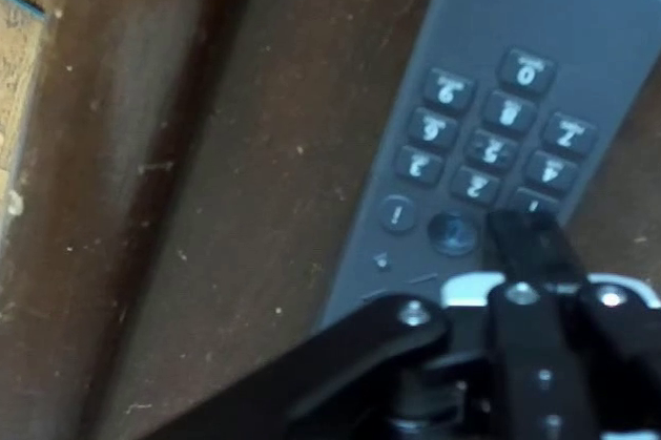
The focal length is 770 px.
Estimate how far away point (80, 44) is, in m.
0.164
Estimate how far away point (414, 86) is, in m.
0.159
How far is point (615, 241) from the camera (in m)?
0.197
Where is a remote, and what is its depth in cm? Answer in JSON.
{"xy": [546, 30], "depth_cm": 14.9}
